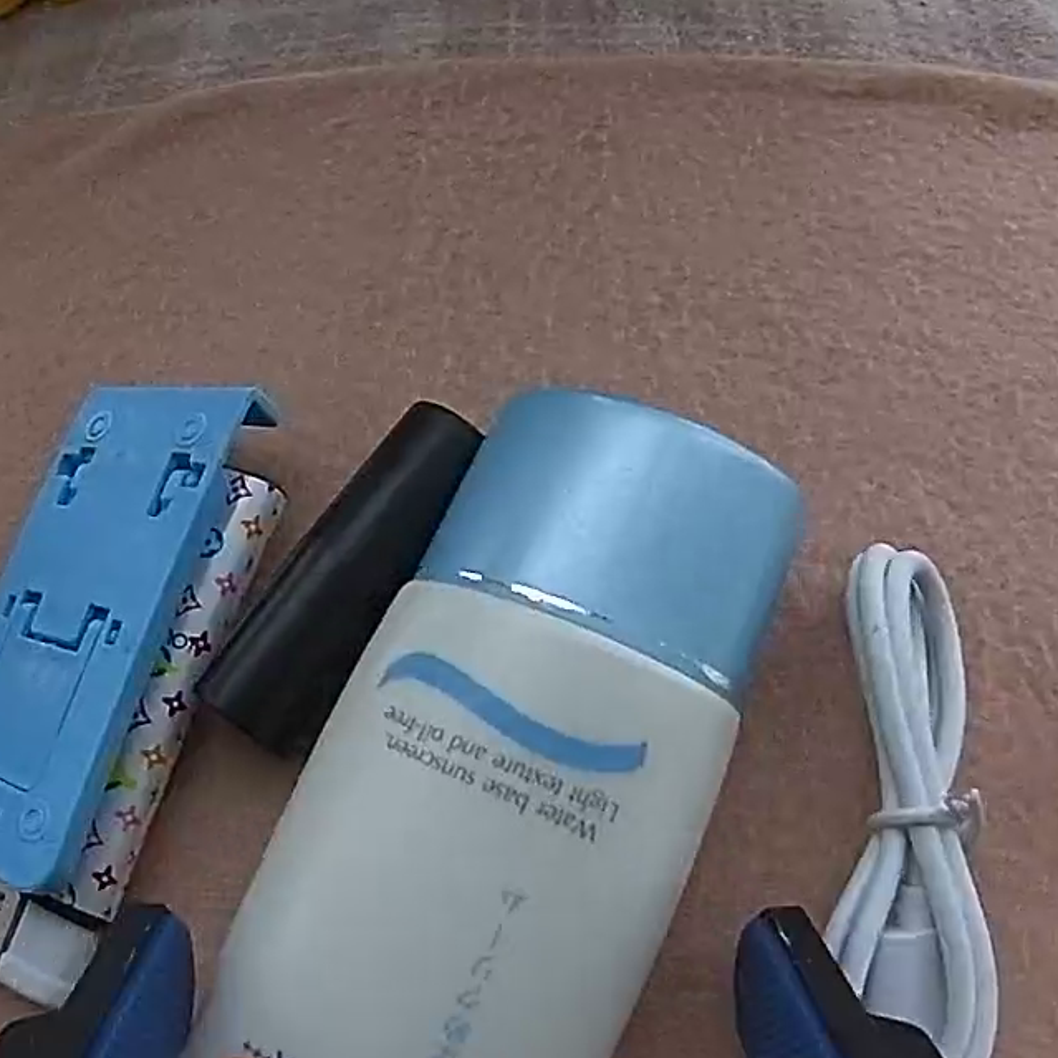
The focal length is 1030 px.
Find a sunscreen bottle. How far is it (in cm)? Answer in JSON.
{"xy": [457, 916], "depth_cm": 10.3}
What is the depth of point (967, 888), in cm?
11.0
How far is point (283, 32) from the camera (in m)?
0.19
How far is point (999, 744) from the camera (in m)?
0.13
